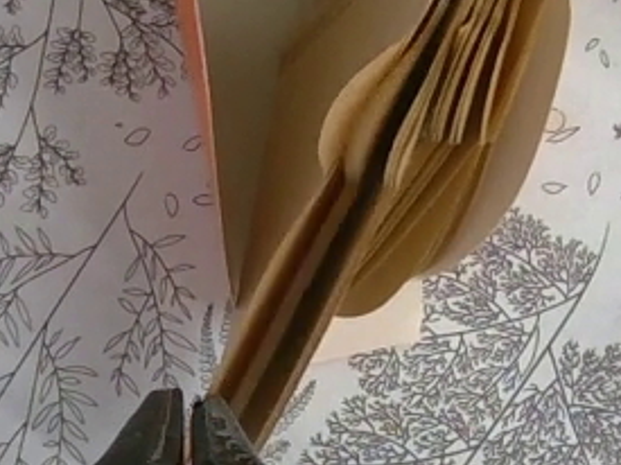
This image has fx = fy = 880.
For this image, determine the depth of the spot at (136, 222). 24cm
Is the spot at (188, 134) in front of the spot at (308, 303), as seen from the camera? nope
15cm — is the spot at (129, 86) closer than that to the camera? nope
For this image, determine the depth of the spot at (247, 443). 12cm
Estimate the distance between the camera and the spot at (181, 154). 24cm
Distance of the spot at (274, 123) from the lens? 24cm
